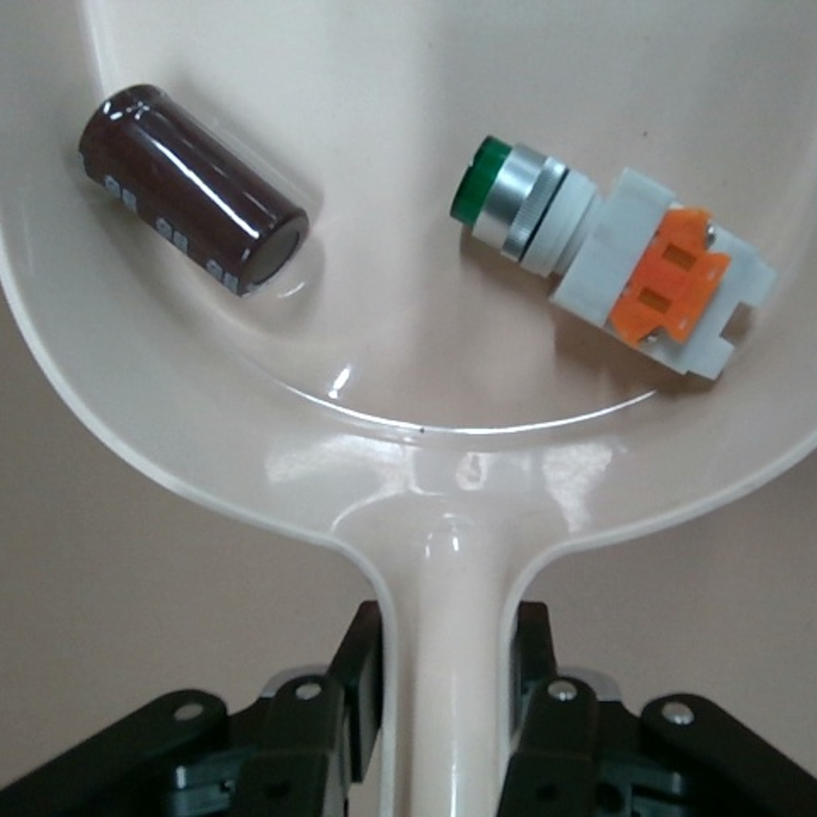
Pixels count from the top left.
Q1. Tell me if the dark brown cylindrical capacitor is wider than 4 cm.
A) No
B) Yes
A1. A) No

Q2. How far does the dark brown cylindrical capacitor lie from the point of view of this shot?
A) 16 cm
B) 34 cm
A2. A) 16 cm

